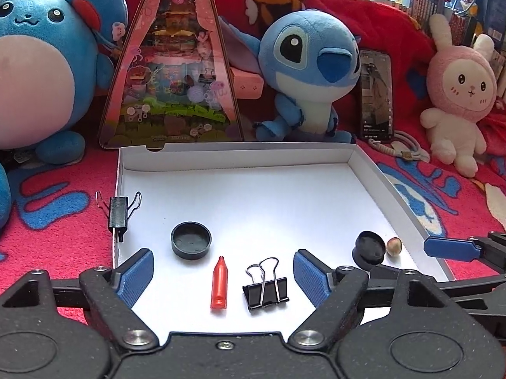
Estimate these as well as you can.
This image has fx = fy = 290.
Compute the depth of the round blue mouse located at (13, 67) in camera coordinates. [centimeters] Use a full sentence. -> Measured from the camera, the round blue mouse located at (13, 67) is 20.1 cm away.
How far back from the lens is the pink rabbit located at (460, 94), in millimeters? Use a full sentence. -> The pink rabbit located at (460, 94) sits 393 mm from the camera.
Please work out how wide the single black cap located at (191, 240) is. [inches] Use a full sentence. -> Measured across, the single black cap located at (191, 240) comes to 1.3 in.
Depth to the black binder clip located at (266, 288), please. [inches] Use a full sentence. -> The black binder clip located at (266, 288) lies at roughly 8.3 in from the camera.
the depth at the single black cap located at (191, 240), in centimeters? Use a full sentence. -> The single black cap located at (191, 240) lies at roughly 24.1 cm from the camera.
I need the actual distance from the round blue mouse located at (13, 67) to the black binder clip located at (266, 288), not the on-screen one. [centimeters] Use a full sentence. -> distance from the round blue mouse located at (13, 67) to the black binder clip located at (266, 288) is roughly 29.6 cm
